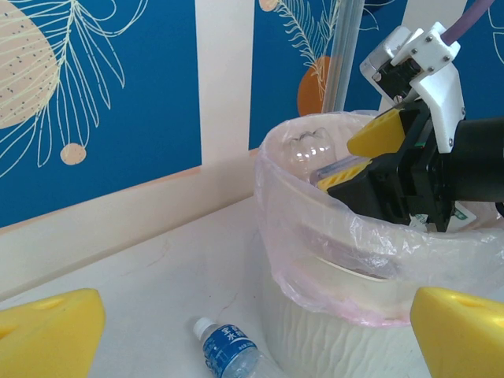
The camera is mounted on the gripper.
Please find the distance between the thin bag at pixel column 315, row 261 and the gripper's fingertips. Answer: 16.6 cm
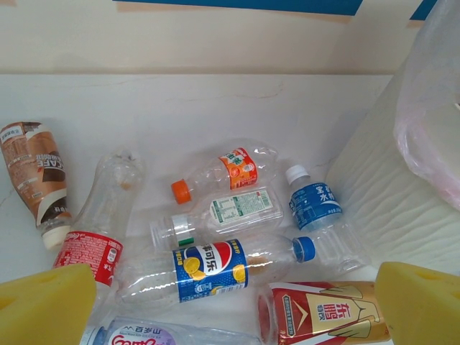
Please find the distance between the orange-label bottle at pixel column 238, row 167 and the gripper's fingertips. Answer: 28.8 cm
